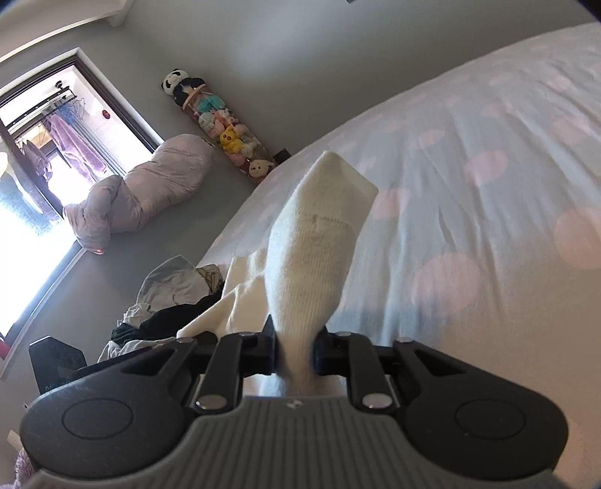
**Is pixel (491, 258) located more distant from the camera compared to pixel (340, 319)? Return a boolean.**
False

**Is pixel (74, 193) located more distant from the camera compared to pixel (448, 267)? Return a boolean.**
True

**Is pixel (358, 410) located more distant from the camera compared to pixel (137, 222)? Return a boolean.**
False

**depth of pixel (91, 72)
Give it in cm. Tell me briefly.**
144.2 centimetres or so.

